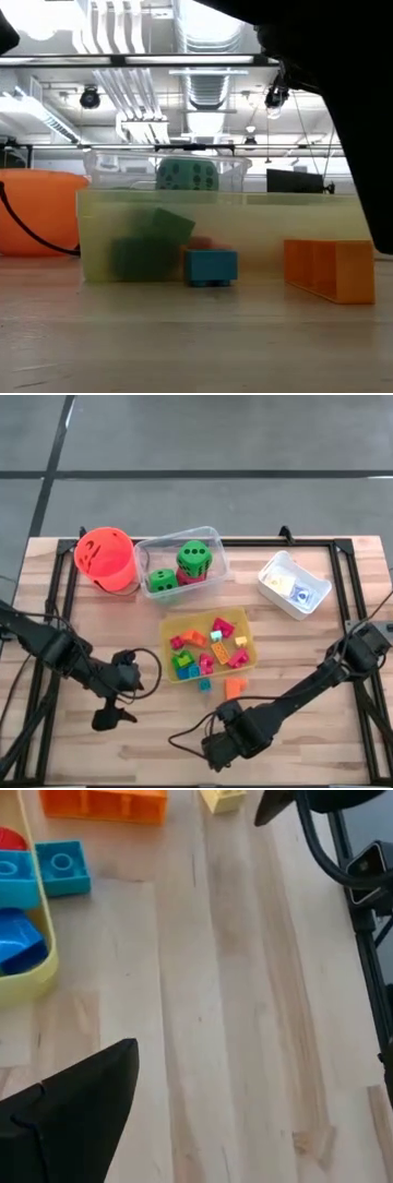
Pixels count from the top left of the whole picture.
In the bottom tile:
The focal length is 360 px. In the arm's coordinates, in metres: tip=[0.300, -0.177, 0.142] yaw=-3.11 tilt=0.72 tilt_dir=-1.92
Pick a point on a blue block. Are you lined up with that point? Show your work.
Blue block: pixel (62, 865)
Where the gripper would land if lowered vertically: (174, 1080)
Offset right in the picture ≈ -0.091 m
Offset up in the picture ≈ 0.149 m
Picture right, in the arm's axes = (cos(yaw), sin(yaw)) = (cos(-3.11), sin(-3.11)) = (-1.000, -0.032)
Picture up, in the arm's axes = (-sin(yaw), cos(yaw)) = (0.032, -1.000)
Move = offset right · picture right + offset up · picture up = -0.091 · (-1.000, -0.032) + 0.149 · (0.032, -1.000) = (0.096, -0.146) m
Target = tip + move = (0.300, -0.177) + (0.096, -0.146) = (0.396, -0.323) m
Distance to move = √(0.096² + (-0.146)²) = 0.175 m
Lined up (within 0.02 m)? 0.175 ≥ 0.02, so no
